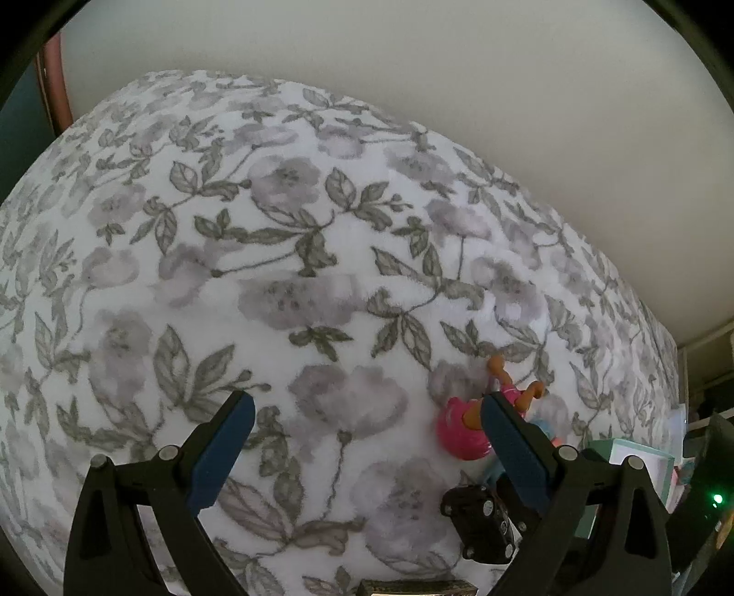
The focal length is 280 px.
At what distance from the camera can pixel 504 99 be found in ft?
0.78

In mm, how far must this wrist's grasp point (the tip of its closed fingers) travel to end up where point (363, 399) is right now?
34

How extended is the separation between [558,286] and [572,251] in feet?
0.27

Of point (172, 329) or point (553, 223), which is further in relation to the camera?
point (553, 223)

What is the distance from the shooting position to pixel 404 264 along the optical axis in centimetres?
20.3

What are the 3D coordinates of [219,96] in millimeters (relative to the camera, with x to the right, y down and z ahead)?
(-192, -287, 247)

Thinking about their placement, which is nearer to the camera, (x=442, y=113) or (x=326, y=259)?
(x=326, y=259)

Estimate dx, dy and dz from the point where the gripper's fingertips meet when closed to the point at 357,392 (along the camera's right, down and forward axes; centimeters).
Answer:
(-0.5, 1.1, 3.2)

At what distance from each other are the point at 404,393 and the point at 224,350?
4.42 inches

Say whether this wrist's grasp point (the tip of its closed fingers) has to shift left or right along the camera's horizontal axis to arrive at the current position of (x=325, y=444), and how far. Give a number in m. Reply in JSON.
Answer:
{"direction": "left", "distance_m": 0.022}

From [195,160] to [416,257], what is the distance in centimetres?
22.3

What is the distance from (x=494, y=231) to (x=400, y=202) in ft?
0.32

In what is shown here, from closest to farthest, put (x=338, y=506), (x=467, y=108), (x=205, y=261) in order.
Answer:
(x=338, y=506), (x=205, y=261), (x=467, y=108)

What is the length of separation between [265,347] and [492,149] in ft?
1.18

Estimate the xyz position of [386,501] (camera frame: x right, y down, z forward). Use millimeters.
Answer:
(12, 111, 141)

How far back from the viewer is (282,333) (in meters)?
0.16

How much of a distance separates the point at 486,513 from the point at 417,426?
0.235 ft

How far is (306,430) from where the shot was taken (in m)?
0.15

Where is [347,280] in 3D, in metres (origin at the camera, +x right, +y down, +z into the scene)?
(-0.012, -0.021, 0.173)

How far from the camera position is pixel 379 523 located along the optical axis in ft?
0.44

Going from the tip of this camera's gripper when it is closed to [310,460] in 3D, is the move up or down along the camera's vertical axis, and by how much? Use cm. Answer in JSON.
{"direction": "down", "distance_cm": 4.7}

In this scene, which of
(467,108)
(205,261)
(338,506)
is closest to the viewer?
(338,506)

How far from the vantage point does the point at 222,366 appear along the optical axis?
0.485ft

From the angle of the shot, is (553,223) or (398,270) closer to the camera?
(398,270)

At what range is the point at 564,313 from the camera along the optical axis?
0.687 ft

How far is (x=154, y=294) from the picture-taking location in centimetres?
14.8

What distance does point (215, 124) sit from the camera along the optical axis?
0.22 meters
